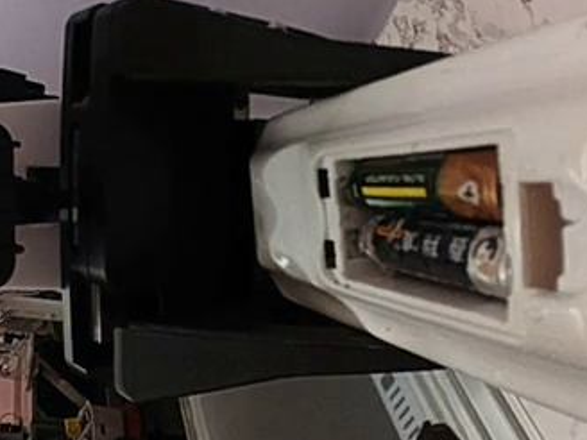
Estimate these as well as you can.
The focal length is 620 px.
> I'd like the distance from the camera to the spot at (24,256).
15.1 cm
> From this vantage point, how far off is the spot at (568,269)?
6.3 cm
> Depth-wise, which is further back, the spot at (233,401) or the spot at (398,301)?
the spot at (233,401)
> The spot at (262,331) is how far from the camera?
12.8 cm
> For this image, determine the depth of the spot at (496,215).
7.5 cm
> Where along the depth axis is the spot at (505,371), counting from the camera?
7.6 cm
